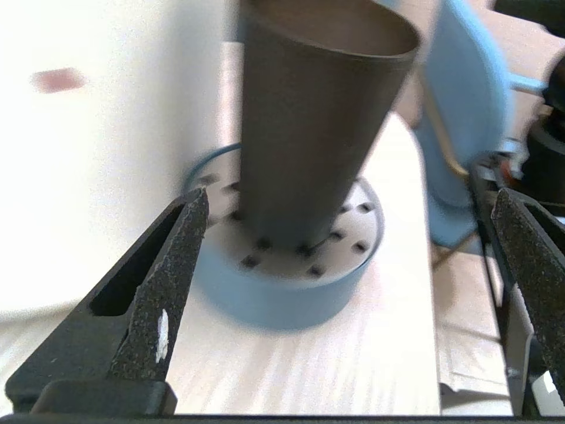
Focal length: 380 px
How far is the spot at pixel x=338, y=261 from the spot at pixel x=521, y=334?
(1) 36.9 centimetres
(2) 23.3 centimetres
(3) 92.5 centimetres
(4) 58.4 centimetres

2

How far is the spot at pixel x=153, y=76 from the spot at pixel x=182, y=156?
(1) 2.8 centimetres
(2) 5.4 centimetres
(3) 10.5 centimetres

2

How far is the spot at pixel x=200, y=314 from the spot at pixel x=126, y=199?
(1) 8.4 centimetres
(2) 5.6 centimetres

1

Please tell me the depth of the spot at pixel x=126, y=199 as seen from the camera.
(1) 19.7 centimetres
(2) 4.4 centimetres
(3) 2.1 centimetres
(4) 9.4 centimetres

1

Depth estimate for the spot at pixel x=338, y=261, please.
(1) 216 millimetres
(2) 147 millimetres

1

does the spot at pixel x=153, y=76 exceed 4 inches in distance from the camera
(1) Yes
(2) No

1

